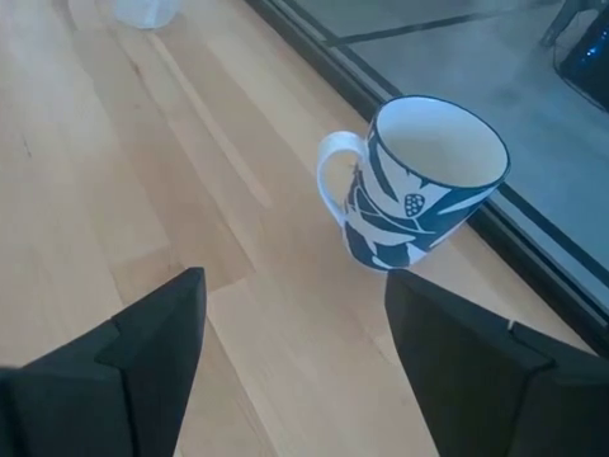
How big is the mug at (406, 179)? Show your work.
Physical size ~ 11.9 cm
Edge pixels: (337, 219), (493, 129)
Size in the image = sqrt((493 - 337)**2 + (219 - 129)**2) = 180 px
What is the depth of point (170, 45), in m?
0.478
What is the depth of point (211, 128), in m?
0.397
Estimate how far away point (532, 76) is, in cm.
250.1
